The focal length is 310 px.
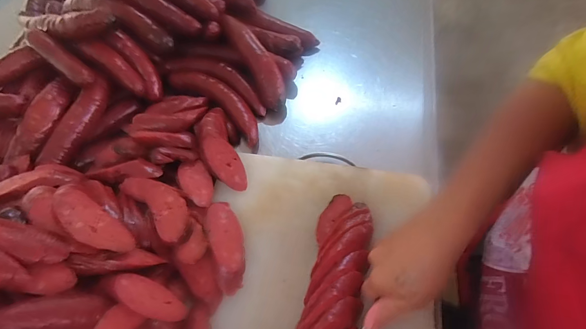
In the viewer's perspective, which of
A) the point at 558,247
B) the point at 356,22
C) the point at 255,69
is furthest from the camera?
the point at 356,22

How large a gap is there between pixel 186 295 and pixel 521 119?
0.39m

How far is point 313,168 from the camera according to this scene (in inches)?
17.59

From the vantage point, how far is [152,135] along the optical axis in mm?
452

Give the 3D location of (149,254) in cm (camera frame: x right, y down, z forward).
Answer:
(-16.4, 10.4, 36.6)

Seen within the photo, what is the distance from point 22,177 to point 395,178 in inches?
18.19

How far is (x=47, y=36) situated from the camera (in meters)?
0.51

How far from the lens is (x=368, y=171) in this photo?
437 mm

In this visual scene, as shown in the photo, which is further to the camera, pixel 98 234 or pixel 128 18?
pixel 128 18

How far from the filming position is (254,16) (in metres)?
0.63

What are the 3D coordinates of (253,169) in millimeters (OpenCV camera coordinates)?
(-55, 7, 445)

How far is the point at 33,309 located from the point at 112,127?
12.26 inches

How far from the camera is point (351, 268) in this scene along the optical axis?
0.34 m

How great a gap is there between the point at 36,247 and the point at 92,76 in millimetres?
284

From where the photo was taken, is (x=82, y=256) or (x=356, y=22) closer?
(x=82, y=256)

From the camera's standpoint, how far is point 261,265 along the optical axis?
37.8cm

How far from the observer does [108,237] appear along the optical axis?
34.2 cm

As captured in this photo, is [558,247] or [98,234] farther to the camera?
[98,234]

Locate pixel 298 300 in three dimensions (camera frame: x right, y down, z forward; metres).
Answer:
(0.006, 0.154, 0.355)

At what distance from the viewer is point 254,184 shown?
43.3 centimetres

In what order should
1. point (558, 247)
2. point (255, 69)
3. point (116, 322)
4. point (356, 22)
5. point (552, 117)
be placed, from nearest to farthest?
1. point (558, 247)
2. point (552, 117)
3. point (116, 322)
4. point (255, 69)
5. point (356, 22)

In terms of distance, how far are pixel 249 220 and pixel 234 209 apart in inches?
1.02

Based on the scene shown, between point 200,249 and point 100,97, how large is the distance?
0.32 m
